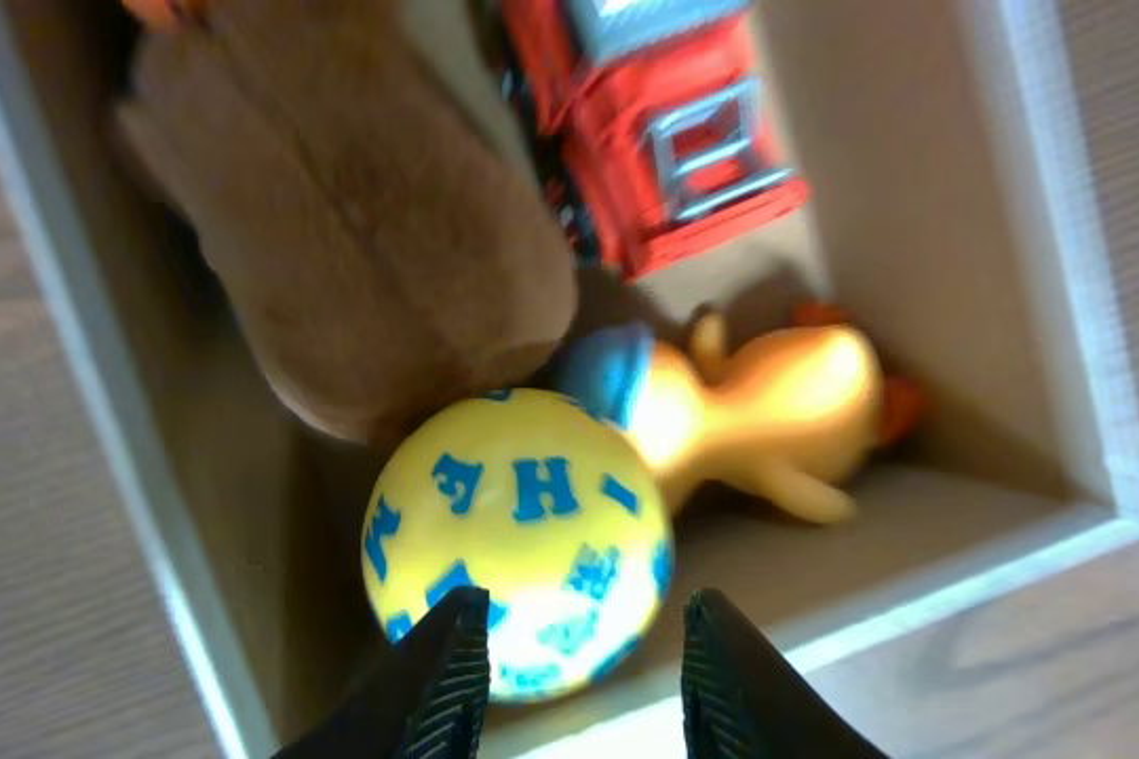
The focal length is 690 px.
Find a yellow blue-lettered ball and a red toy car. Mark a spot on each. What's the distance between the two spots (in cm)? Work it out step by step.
Yellow blue-lettered ball: pixel (515, 509), depth: about 13.0 cm
Red toy car: pixel (633, 87), depth: about 16.2 cm
Gap across the image: about 9.7 cm
Depth gap = 16.2 - 13.0 = 3.2 cm
Total distance = sqrt(gap across the image^2 + depth gap^2) = sqrt(9.7^2 + 3.2^2) = 10.2 cm
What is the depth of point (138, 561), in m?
0.214
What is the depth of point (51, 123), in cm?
12.0
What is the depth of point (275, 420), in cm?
19.3
